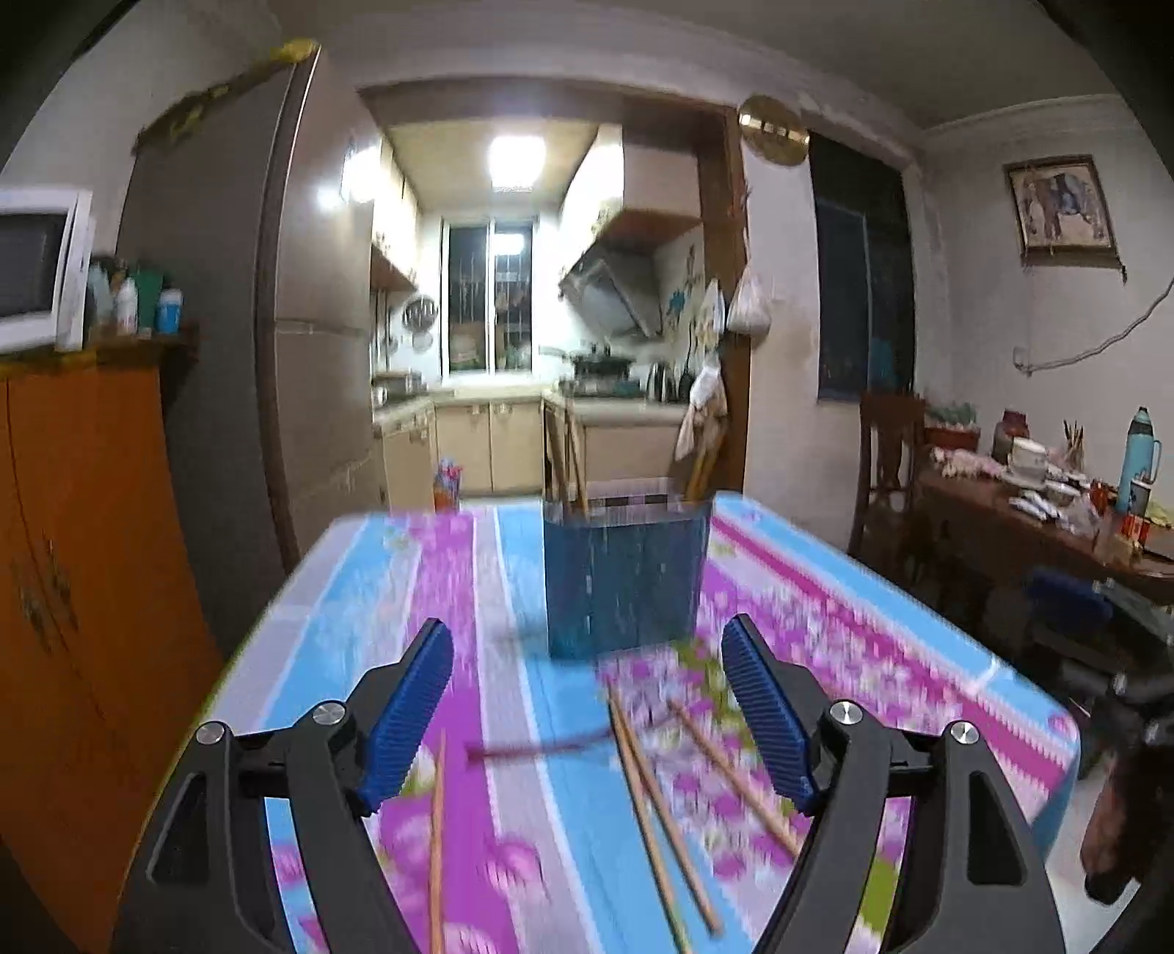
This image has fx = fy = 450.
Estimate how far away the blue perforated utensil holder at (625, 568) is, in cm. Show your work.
True span: about 13.7 cm
Opposite edges: (545, 577), (701, 575)
Span in the image = sqrt((701 - 545)^2 + (577 - 575)^2) = 156 px
Depth = focal length * true span / span in the image = 450 * 13.7 / 156 = 39.5 cm
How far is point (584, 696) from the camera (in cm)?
34.8
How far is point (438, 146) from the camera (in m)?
1.898
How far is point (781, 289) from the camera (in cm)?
151.1
